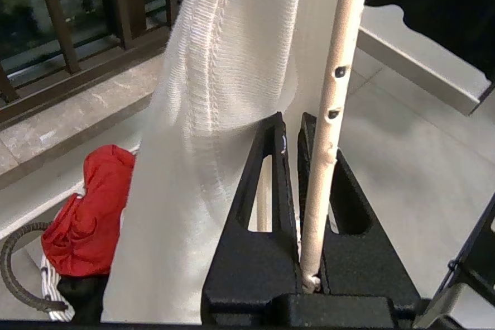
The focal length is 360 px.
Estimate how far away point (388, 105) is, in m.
1.405
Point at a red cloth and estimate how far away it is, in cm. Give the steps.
Position in the image: (78, 240)
Edges: (69, 275), (104, 145)
Size in the image = √((104 − 69)² + (275 − 145)²) = 135 px
Real size ≈ 20.7 cm
Depth = focal length × real size / size in the image = 360 × 20.7 / 135 = 55.2 cm
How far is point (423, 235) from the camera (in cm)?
108.7
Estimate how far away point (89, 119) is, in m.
0.780
